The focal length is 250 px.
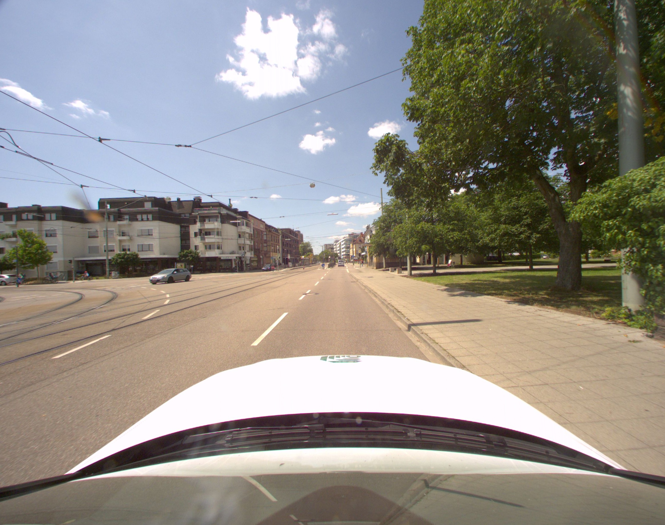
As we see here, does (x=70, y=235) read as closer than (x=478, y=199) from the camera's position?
No

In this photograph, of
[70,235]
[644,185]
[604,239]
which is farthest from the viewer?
[70,235]

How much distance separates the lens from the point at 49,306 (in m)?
11.5

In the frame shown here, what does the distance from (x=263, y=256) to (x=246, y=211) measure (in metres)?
16.0

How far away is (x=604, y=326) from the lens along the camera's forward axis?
4.28 metres

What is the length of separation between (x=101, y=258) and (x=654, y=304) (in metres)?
60.8

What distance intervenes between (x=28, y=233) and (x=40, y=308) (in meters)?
37.3

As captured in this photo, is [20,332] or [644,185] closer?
[644,185]

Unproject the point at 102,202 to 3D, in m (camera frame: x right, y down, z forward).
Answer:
(-46.03, -11.39, 48.83)

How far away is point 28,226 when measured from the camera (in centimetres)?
4200

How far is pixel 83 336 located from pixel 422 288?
11463 mm

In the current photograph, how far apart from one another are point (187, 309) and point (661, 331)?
11.6 m

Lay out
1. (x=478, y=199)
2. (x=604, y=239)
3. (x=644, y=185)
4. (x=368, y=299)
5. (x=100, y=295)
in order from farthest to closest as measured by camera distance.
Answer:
(x=100, y=295) → (x=478, y=199) → (x=368, y=299) → (x=604, y=239) → (x=644, y=185)

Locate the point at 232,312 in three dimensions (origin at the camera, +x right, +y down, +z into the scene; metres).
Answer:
(-3.41, 1.65, 8.12)

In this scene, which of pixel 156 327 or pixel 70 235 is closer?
pixel 156 327

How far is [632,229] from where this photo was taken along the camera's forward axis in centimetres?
354

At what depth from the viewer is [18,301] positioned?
13.9 m

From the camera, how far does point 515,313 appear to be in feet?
18.4

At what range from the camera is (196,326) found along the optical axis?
6316mm

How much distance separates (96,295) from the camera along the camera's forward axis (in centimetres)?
1572

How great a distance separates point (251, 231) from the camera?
61.1 m

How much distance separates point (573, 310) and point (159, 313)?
11.8m

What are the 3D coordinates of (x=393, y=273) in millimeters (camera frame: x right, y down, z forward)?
(5978, 1298, 26481)
